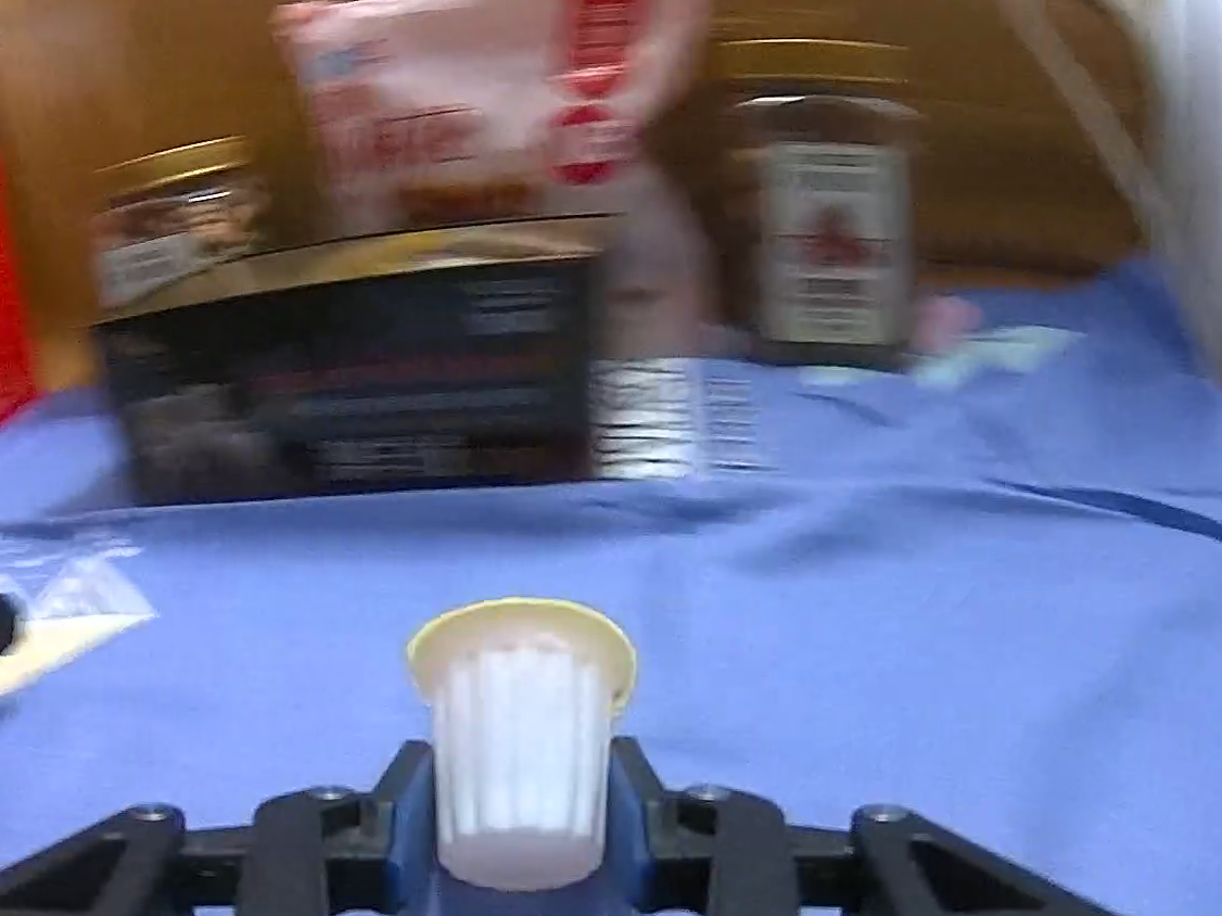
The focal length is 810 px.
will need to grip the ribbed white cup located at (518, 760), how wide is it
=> The ribbed white cup located at (518, 760) measures 28 millimeters across.
